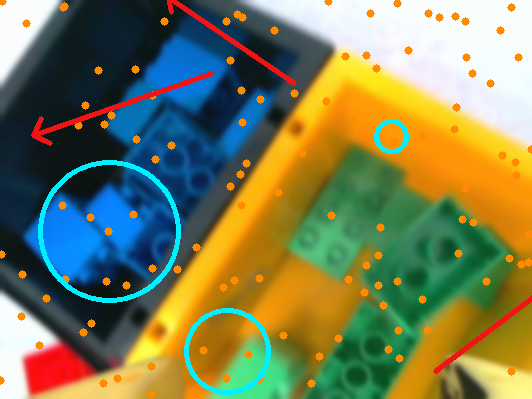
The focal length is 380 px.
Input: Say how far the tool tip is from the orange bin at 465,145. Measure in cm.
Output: 9.3
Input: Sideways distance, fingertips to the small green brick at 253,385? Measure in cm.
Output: 2.1 left
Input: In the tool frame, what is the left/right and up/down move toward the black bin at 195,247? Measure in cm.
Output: 4.2 left, then 0.7 up
